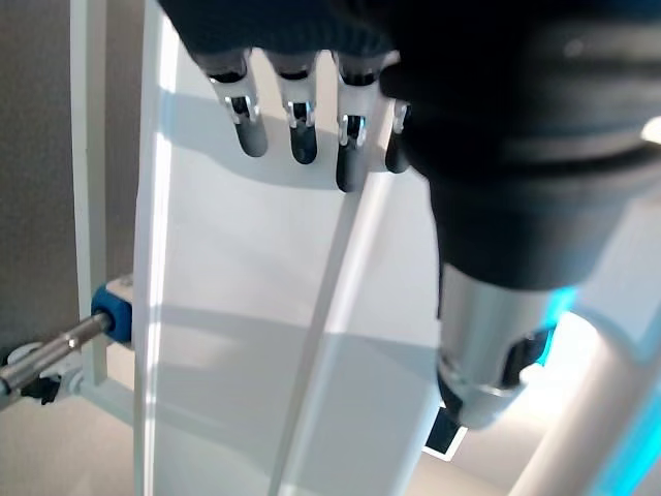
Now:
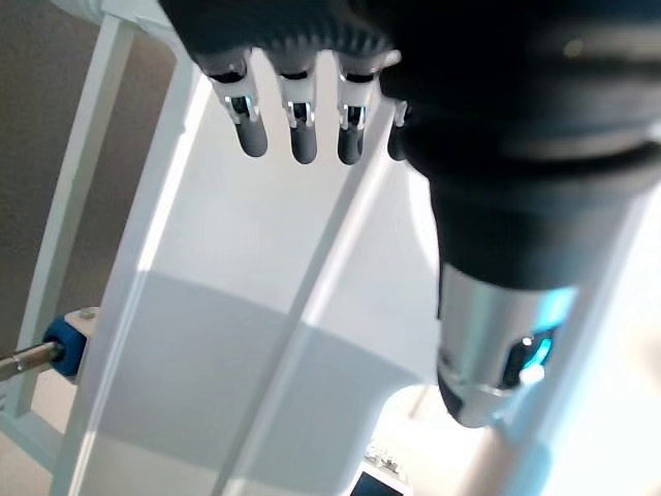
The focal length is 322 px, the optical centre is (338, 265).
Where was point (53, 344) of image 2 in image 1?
[102, 315]
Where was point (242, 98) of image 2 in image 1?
on the gripper
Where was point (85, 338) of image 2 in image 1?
[130, 305]
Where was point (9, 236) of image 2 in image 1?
[46, 219]
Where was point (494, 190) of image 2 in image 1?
on the gripper
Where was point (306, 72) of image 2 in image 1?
on the gripper
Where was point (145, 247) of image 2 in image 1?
[155, 196]
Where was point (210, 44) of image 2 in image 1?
on the gripper
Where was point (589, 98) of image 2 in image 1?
on the gripper
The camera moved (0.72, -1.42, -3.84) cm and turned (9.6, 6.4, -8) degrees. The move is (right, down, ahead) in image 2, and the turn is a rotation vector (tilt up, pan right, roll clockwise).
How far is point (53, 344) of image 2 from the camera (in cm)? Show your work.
In image 1: (102, 315)
Lens distortion: small
Corrected for the turn = (102, 315) rotated by (-9.6, -6.4, 8) degrees = (22, 339)
Shift in x = 22 - 53 = -31 px
Pixels from centre = 22 - 338 = -316 px
Depth = (focal length * move right - pixels from centre * move ahead) / shift = (322 * 0.72 - (-316) * (-3.84)) / (-31) = (231.84 - 1213.44) / (-31) = -981.6 / (-31) = 31.7 cm
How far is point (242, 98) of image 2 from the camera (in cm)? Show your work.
In image 1: it moves with the camera, so can't triangulate
Estimated depth ≈ 13.8 cm
